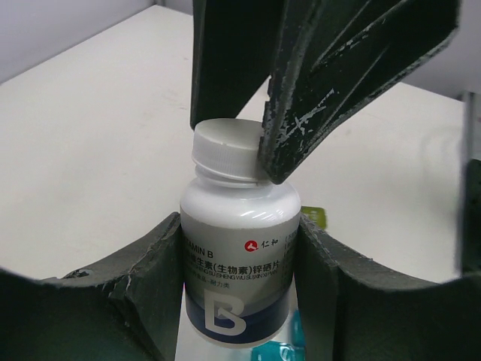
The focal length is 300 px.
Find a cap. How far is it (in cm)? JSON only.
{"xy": [226, 143], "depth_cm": 10.1}
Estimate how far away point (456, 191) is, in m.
0.400
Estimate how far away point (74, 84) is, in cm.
48.7
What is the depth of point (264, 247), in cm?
10.8
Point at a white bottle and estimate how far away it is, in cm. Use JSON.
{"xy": [239, 218], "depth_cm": 10.4}
